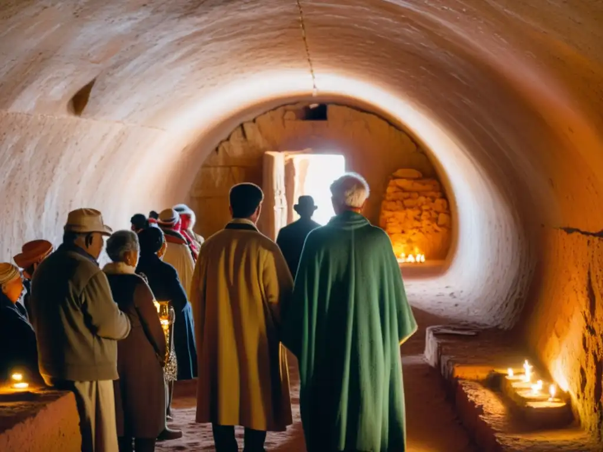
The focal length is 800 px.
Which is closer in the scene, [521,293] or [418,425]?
[418,425]

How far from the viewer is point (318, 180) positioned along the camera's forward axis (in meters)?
18.8

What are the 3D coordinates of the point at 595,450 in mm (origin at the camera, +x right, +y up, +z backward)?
(1600, -1224, -4367)

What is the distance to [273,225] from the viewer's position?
1305 centimetres

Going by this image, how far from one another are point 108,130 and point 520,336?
156 inches

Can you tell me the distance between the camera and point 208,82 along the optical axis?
7797 mm

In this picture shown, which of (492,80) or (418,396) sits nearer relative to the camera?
(492,80)

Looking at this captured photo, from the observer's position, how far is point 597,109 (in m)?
3.80

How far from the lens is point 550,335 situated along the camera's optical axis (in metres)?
5.92

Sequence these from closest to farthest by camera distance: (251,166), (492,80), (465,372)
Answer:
(492,80) < (465,372) < (251,166)

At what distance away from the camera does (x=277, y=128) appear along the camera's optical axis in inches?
527

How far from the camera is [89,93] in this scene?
582 cm

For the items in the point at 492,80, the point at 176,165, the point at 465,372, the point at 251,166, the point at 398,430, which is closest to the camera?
the point at 398,430

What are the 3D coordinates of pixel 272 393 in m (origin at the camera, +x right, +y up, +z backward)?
(-0.15, -0.91, -4.33)

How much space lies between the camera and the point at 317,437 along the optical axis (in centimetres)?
412

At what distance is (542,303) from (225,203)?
7.65 m

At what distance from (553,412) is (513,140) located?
2.07 metres

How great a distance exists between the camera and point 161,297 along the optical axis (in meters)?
4.94

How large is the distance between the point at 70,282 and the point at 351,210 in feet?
4.83

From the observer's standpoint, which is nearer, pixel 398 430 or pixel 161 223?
pixel 398 430

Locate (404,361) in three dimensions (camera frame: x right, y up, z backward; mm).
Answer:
(981, -1289, -7609)

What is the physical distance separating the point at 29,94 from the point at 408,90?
3913 mm

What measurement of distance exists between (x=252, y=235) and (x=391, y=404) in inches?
45.4
